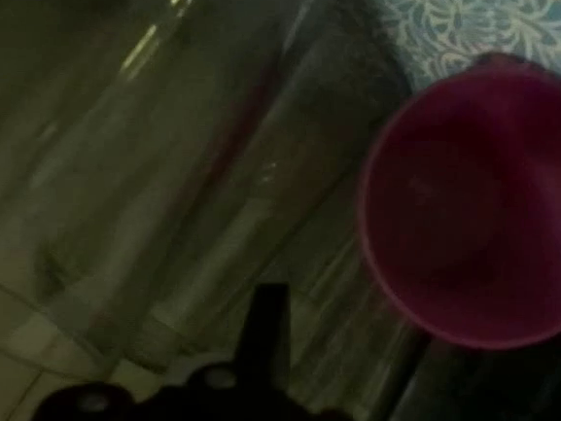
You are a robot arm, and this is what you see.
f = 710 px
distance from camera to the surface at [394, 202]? ~266 millimeters
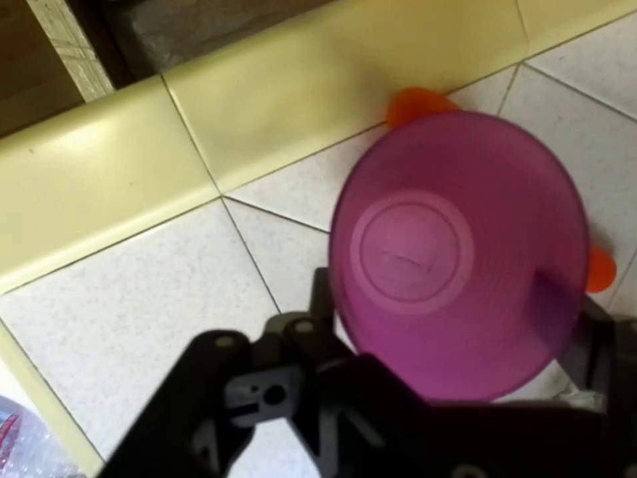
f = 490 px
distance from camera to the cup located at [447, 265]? ~176 millimeters
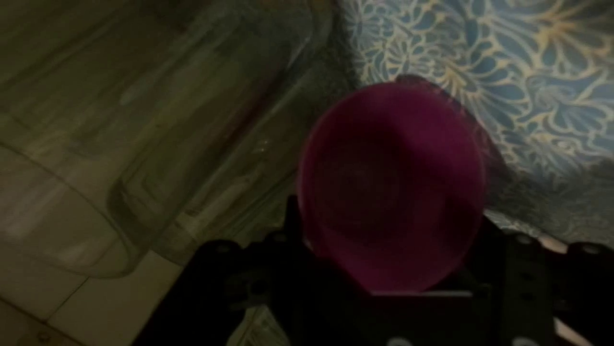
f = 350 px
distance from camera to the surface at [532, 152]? ~130 millimeters
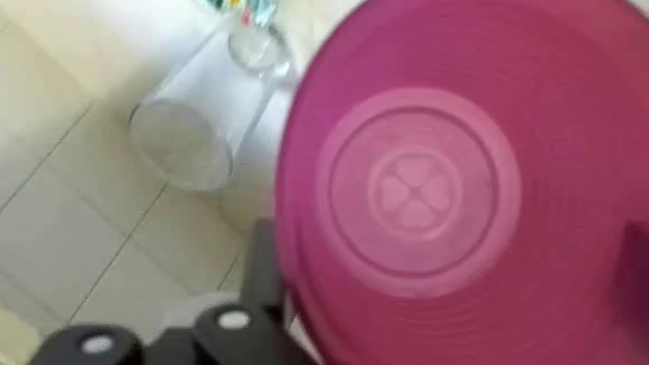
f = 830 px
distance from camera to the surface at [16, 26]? ~788 millimeters
